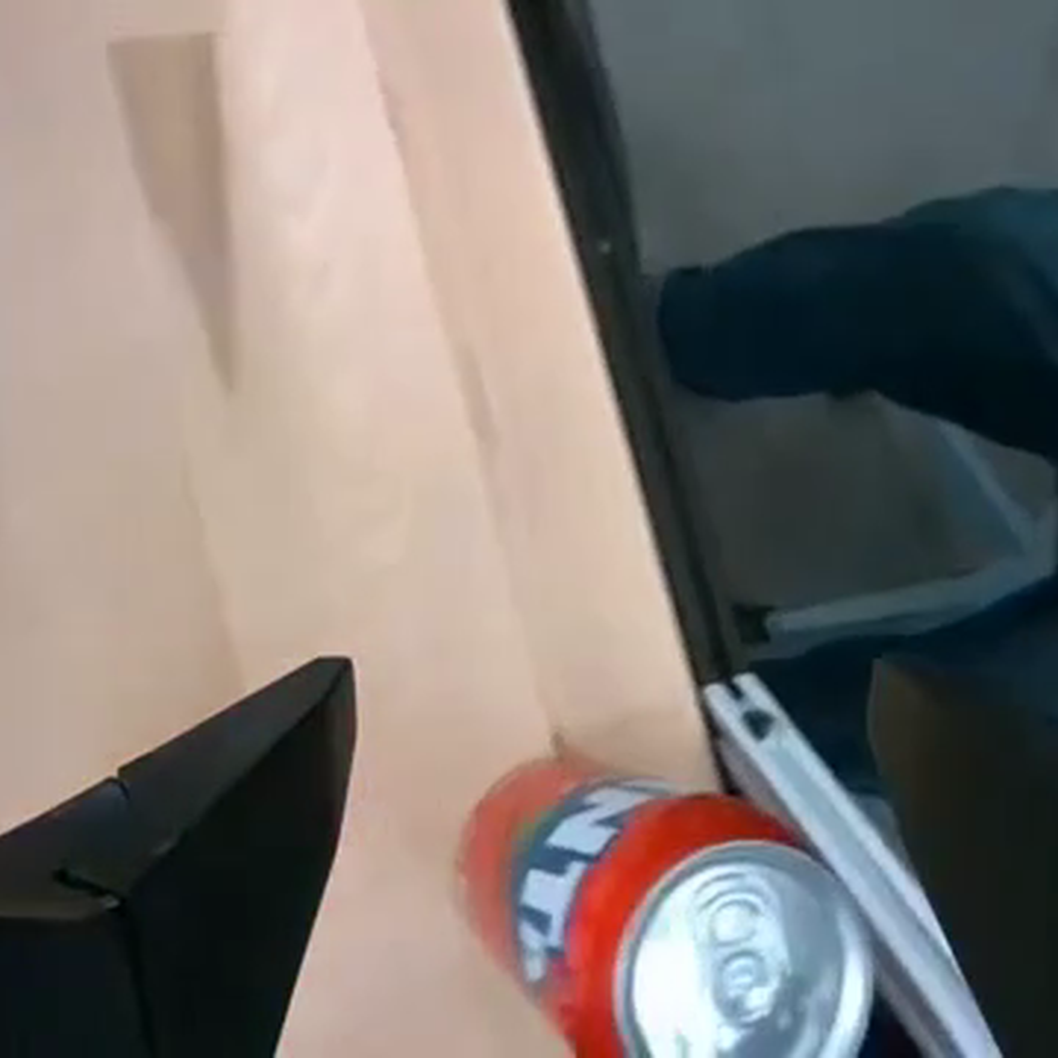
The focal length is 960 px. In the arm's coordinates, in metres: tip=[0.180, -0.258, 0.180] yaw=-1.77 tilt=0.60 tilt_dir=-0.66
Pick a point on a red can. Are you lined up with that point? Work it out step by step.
Red can: at (662, 918)
Where the gripper would land if it went straight down: (388, 707)
Error right in the picture ≈ 0.040 m
Error up in the picture ≈ -0.042 m
Picture right, in the arm's axes = (cos(yaw), sin(yaw)) = (cos(-1.77), sin(-1.77)) = (-0.198, -0.980)
Picture up, in the arm's axes = (-sin(yaw), cos(yaw)) = (0.980, -0.198)
Move = error right × picture right + error up × picture up = 0.040 × (-0.198, -0.980) + (-0.042) × (0.980, -0.198) = (-0.049, -0.031) m
New position = tip + move = (0.180, -0.258) + (-0.049, -0.031) = (0.131, -0.289) m
Length of the move = √((-0.049)² + (-0.031)²) = 0.058 m
Lined up (within 0.02 m)? 0.058 ≥ 0.02, so no
